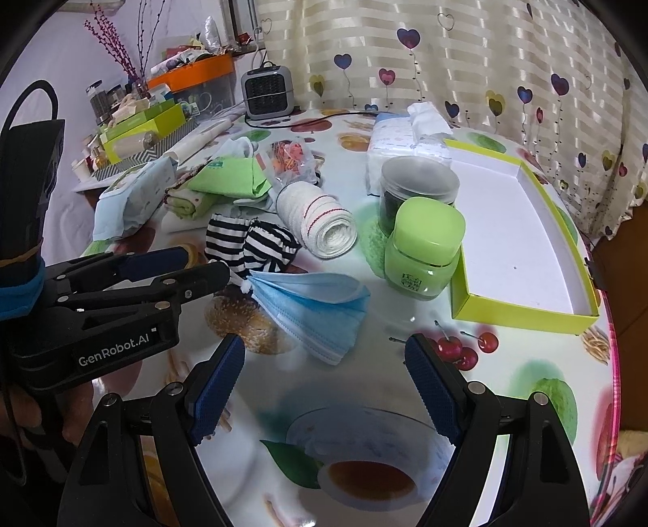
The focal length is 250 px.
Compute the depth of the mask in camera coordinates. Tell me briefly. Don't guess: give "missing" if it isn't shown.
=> About 6.2 inches from the camera.
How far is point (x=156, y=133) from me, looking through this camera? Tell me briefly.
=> Its depth is about 18.6 inches.
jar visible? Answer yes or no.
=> yes
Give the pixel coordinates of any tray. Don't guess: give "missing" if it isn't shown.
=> (x=523, y=314)
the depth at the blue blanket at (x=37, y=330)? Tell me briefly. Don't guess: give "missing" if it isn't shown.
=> missing
